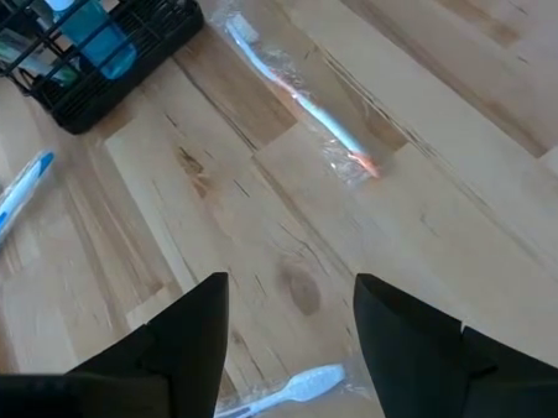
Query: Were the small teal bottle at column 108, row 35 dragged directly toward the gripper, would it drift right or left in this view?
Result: right
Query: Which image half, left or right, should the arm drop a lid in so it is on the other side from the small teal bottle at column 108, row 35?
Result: right
